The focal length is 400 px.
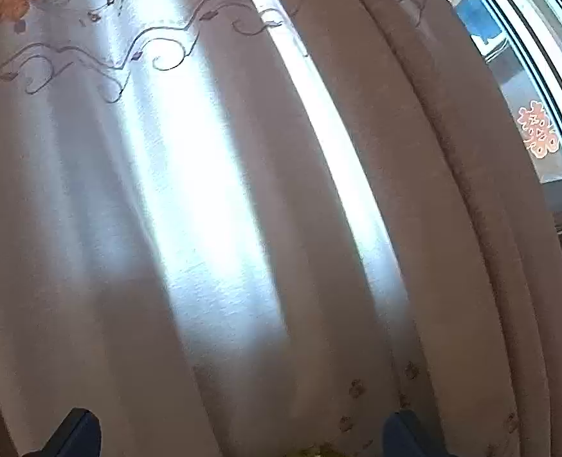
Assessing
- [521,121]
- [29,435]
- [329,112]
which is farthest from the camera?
[521,121]

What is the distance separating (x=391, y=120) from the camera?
1.043ft

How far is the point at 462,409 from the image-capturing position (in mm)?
295

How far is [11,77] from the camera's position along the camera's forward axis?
1.063ft

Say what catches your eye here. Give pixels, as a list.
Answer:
- window (557,74)

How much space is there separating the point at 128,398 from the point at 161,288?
10.4cm

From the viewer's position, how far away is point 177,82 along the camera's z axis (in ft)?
1.28

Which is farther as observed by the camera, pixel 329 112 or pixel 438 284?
pixel 329 112

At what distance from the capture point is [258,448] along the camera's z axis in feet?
1.11

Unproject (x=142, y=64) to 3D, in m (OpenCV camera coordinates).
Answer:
(-0.147, -0.190, 0.398)

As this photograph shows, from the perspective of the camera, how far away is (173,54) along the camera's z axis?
0.39 m

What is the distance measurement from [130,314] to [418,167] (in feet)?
0.89

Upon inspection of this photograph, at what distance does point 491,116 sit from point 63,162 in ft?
1.45

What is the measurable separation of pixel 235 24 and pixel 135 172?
0.19m

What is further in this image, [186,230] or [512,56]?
[512,56]

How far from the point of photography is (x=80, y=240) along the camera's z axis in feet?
1.03

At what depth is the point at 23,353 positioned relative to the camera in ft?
0.94

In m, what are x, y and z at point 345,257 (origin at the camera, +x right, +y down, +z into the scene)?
(0.064, 0.028, 0.387)
